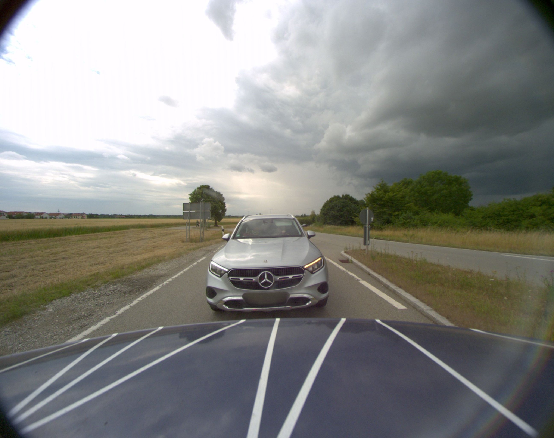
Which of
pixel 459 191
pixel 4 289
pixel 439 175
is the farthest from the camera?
pixel 439 175

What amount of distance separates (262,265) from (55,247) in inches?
678

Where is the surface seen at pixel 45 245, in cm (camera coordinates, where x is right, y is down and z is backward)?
(-1583, 166, -1325)

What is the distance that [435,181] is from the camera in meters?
25.1

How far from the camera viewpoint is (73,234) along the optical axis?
1992 cm

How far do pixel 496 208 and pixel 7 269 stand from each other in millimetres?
32174

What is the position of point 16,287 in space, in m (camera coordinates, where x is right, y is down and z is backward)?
(-7.10, 1.78, -5.28)

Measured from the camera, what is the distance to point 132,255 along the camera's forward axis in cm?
986

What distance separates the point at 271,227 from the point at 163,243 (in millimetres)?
13190

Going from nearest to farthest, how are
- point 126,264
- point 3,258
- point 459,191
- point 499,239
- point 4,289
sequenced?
point 4,289, point 126,264, point 3,258, point 499,239, point 459,191

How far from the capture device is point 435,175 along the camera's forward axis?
25123 mm

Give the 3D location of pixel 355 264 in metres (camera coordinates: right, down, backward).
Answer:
(2.50, 1.40, -6.27)

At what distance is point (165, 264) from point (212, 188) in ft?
110

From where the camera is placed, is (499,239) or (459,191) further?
(459,191)

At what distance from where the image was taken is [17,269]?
718 centimetres

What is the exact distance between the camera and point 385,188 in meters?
24.3

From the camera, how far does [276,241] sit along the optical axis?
484 centimetres

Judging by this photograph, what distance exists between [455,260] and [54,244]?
23.3 m

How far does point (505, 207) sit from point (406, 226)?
7732mm

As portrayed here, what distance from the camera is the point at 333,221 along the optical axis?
41.2 m

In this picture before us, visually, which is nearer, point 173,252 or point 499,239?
point 173,252

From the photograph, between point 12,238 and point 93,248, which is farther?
point 12,238

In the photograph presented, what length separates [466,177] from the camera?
78.6 feet
